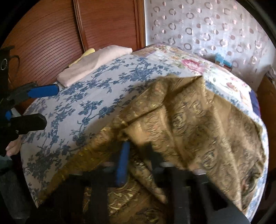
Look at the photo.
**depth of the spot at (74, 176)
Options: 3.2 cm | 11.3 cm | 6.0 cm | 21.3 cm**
6.0 cm

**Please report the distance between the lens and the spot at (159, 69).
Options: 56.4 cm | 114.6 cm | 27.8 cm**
27.8 cm

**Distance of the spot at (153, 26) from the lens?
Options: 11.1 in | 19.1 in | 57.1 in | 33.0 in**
57.1 in

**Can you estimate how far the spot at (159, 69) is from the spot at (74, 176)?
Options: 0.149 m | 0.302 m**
0.302 m

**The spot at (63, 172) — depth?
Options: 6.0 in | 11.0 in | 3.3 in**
3.3 in

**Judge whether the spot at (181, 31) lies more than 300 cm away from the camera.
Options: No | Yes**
No

